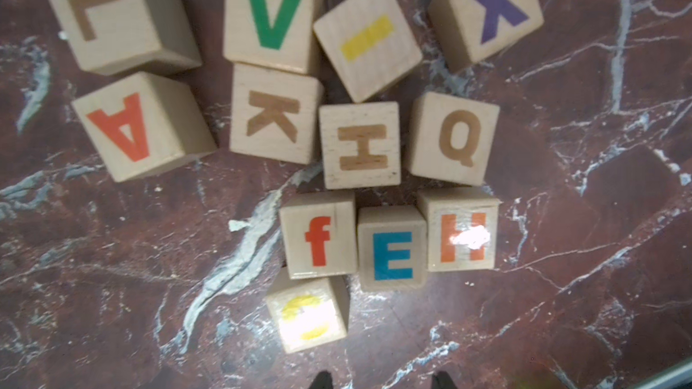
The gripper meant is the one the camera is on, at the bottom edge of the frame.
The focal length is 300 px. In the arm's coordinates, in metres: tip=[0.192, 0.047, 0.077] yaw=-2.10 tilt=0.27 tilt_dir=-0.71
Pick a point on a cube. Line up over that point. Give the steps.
Cube: pixel (115, 2)
Going straight down, the gripper lands at: (377, 287)
Gap right in the image ≈ -0.090 m
Gap up in the image ≈ 0.113 m
Image right, in the arm's axes = (cos(yaw), sin(yaw)) = (cos(-2.10), sin(-2.10)) = (-0.505, -0.863)
Image up, in the arm's axes = (-sin(yaw), cos(yaw)) = (0.863, -0.505)
Move = gap right · image right + gap up · image up = -0.090 · (-0.505, -0.863) + 0.113 · (0.863, -0.505) = (0.143, 0.021) m
Target = tip + move = (0.192, 0.047) + (0.143, 0.021) = (0.335, 0.068) m
Distance to move = √(0.143² + 0.021²) = 0.145 m
Lined up already (within 0.02 m)? 0.145 ≥ 0.02, so no
